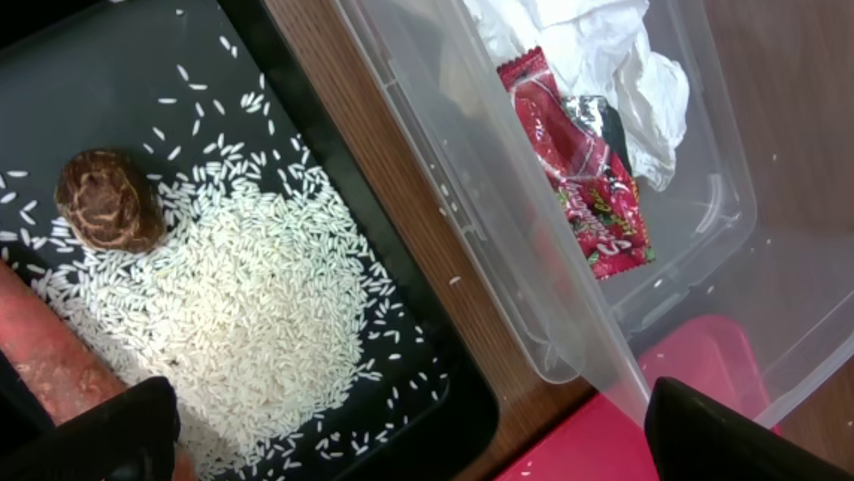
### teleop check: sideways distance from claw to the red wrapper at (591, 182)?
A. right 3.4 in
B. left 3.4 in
A

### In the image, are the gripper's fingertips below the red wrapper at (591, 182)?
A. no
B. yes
B

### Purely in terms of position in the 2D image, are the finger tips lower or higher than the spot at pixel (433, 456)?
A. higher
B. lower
A

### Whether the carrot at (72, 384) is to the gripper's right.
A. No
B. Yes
A

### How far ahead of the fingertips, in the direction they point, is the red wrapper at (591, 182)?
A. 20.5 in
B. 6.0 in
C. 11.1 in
B

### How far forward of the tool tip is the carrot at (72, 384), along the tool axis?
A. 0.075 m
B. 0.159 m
A

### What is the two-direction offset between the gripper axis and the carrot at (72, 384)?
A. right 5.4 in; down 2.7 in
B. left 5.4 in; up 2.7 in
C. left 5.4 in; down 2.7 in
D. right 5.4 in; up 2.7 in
C

